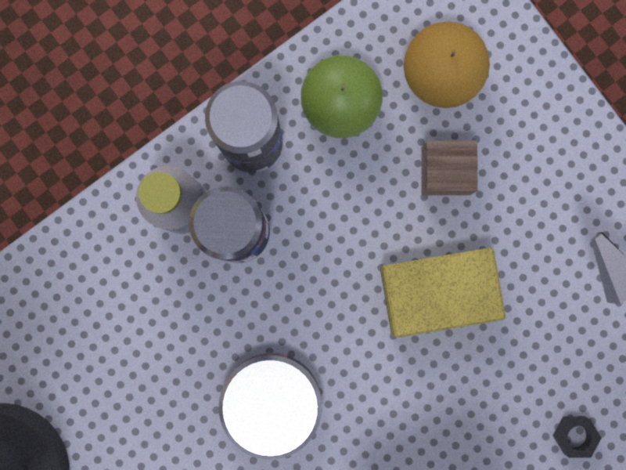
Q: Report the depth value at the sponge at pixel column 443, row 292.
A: Roughly 77.9 cm
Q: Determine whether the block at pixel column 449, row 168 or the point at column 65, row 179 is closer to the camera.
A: The block at pixel column 449, row 168
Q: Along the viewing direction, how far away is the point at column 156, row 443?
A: Roughly 81.1 cm
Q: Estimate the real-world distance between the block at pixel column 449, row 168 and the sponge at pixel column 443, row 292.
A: Roughly 10.2 cm
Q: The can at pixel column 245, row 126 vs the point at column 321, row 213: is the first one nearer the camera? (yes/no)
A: Yes
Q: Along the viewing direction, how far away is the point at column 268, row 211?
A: Roughly 82.0 cm
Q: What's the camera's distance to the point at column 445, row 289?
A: Roughly 77.9 cm
